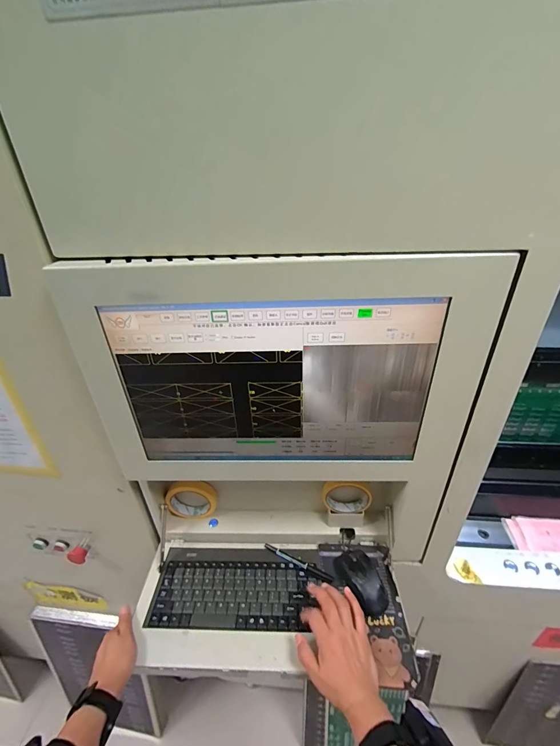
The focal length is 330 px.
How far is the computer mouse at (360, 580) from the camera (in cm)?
57.3
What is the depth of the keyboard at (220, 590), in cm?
58.3
